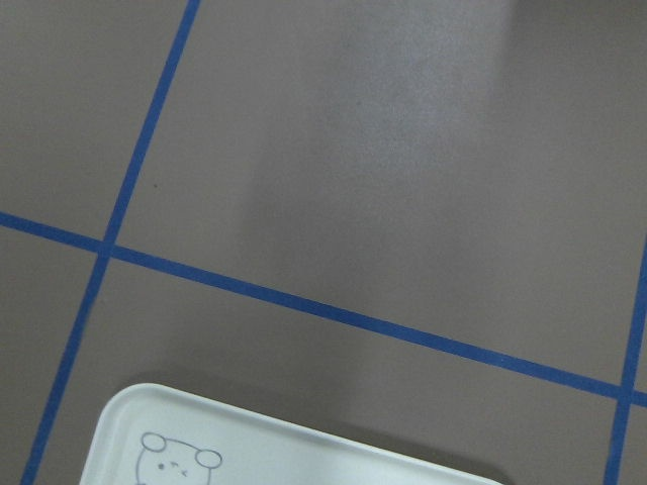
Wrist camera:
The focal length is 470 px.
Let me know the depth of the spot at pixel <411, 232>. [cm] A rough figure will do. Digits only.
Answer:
36
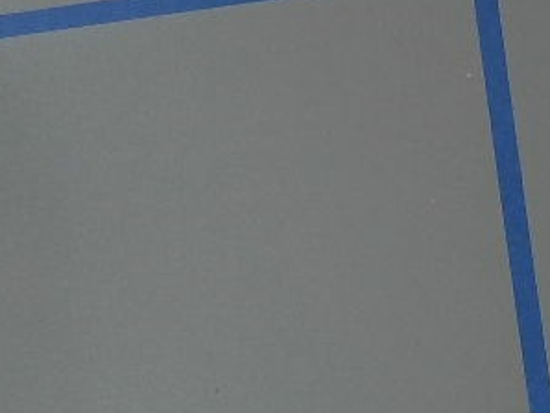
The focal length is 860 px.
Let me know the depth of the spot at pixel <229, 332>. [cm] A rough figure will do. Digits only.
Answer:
38
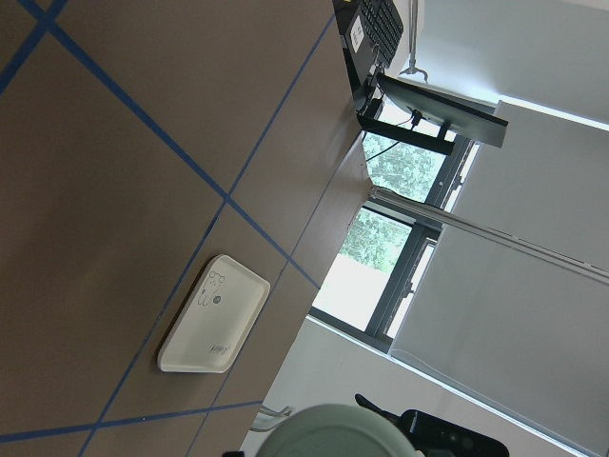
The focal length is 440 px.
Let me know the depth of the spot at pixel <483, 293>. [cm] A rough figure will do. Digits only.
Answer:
230
